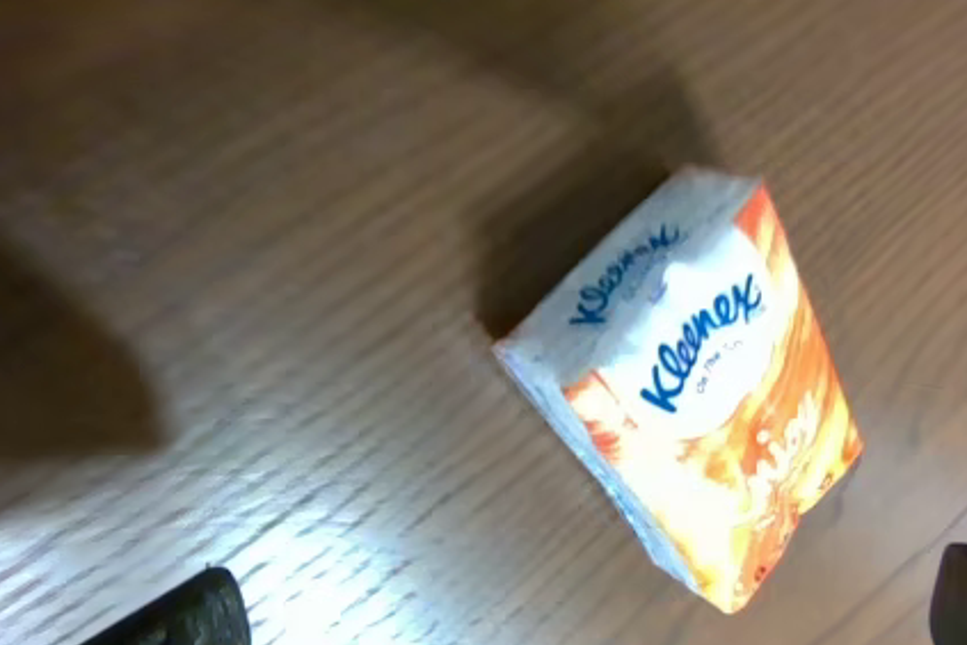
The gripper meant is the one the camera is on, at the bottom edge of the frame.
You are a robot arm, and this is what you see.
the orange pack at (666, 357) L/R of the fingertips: Right.
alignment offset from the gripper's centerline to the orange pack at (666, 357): Right by 14 mm, then up by 24 mm.
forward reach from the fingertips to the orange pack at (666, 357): 30 mm.
